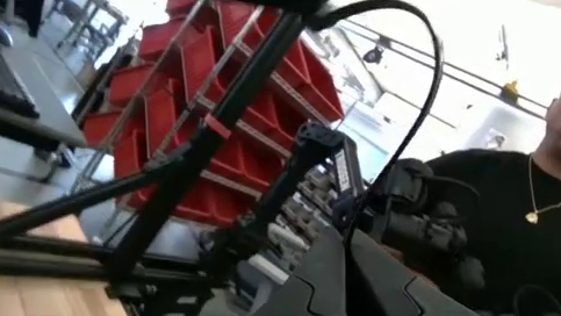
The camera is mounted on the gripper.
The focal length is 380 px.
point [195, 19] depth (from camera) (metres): 2.208
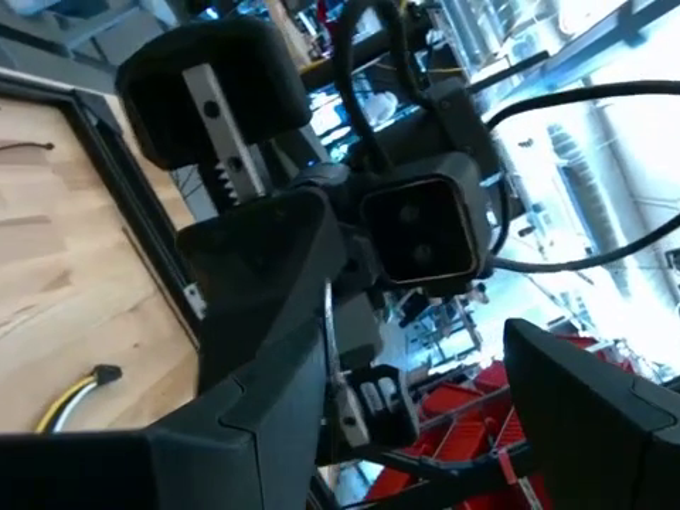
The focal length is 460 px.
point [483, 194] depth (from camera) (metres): 0.196
